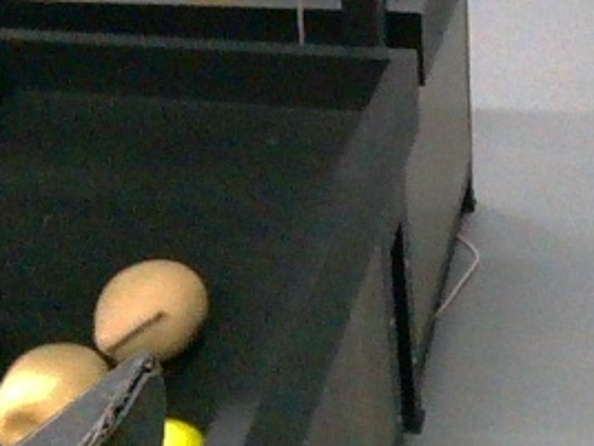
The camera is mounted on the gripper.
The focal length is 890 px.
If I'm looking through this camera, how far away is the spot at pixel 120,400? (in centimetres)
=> About 9.4 cm
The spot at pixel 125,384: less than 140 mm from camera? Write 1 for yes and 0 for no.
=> 1
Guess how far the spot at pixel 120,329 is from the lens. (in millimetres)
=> About 688 mm
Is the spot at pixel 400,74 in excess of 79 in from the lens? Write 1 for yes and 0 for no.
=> 0
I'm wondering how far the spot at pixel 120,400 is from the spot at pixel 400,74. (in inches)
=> About 31.7 in
